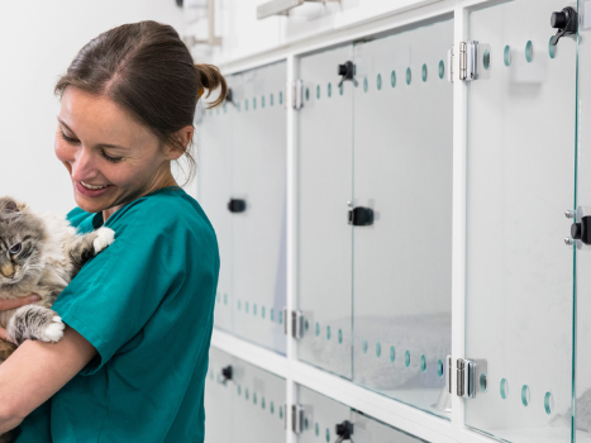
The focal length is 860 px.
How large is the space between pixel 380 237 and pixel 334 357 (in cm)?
39

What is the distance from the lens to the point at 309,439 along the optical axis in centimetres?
241

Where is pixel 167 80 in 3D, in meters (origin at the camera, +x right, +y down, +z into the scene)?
(-0.19, -0.21, 1.27)

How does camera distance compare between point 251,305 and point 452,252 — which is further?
point 251,305

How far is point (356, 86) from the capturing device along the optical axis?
2105 mm

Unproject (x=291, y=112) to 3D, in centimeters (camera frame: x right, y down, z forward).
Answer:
(-1, -30, 238)

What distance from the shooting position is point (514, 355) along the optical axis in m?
1.66

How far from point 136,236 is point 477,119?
31.3 inches

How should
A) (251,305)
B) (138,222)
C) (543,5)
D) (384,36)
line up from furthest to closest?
(251,305) > (384,36) > (543,5) > (138,222)

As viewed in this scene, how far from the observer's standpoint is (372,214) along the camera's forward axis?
2.07 m

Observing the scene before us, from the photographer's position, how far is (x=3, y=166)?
118 inches

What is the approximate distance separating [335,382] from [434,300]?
46 centimetres

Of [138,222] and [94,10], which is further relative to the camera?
[94,10]

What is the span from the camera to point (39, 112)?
119 inches

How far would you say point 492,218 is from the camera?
66.6 inches

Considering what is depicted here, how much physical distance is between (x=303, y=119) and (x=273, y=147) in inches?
9.1

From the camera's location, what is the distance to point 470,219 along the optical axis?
1.74 m

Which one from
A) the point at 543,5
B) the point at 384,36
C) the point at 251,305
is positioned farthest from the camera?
the point at 251,305

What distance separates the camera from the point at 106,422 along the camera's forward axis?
124 centimetres

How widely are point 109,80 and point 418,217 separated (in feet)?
2.97

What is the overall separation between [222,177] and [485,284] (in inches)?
56.1

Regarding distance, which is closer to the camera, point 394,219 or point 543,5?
point 543,5

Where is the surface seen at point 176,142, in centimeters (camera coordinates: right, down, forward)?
(-19, -12, 135)
